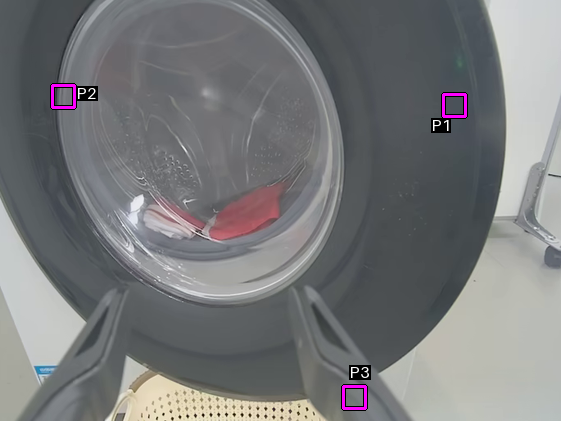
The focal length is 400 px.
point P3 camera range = 7 cm.
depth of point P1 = 25 cm.
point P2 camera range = 41 cm.
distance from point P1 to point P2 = 37 cm.
